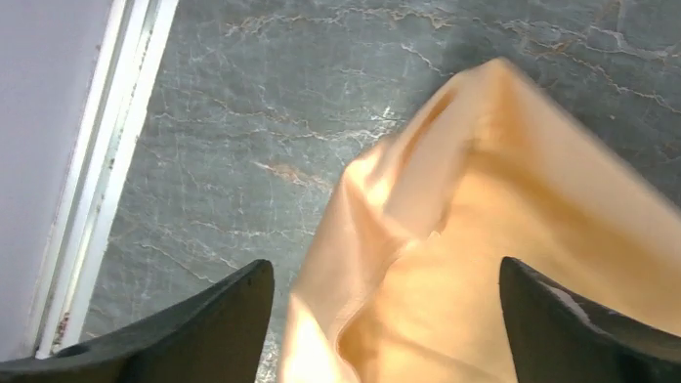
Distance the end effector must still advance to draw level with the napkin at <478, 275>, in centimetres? Approximately 6.6 cm
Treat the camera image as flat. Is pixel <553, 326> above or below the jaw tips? Below
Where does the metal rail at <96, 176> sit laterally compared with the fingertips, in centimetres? 21.8 cm left
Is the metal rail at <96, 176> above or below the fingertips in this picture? Above
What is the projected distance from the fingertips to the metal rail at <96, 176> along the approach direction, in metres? Approximately 0.145 m
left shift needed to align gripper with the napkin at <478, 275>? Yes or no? No
